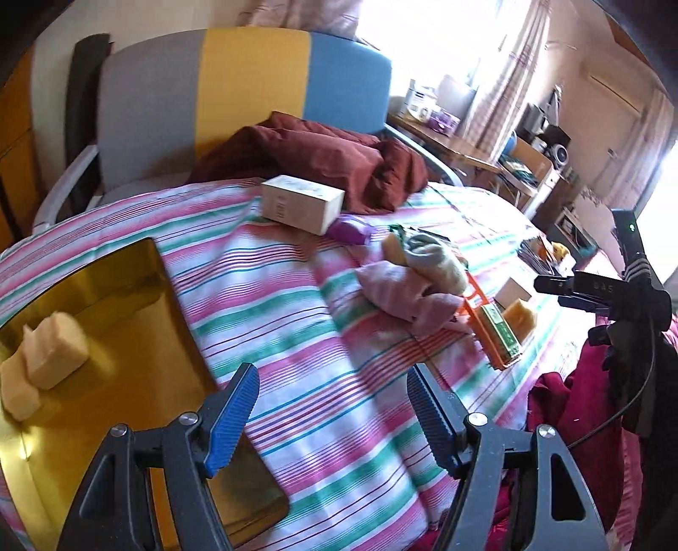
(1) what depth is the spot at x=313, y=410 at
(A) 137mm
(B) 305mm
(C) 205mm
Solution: C
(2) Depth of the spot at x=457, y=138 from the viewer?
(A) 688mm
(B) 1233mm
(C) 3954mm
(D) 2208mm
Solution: B
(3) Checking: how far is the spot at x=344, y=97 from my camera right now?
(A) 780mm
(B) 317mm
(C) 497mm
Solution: A
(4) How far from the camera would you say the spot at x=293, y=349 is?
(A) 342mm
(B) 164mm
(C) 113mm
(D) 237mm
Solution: D
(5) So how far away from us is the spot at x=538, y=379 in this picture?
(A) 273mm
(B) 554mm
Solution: A
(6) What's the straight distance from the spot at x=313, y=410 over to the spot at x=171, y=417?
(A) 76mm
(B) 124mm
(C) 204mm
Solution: B
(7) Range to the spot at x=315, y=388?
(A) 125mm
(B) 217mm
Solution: B
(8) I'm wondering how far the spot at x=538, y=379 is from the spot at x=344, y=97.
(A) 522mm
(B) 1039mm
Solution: B
